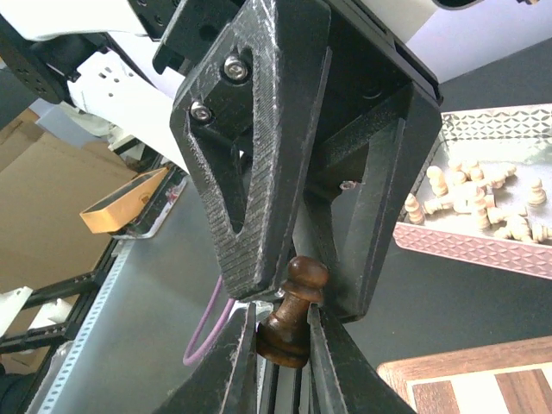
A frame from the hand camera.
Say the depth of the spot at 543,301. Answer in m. 0.277m
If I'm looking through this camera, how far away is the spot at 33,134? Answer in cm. 278.4cm
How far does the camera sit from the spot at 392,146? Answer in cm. 10.4cm
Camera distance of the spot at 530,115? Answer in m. 0.357m
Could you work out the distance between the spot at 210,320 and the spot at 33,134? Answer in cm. 309.4cm
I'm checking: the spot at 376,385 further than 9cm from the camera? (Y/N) N
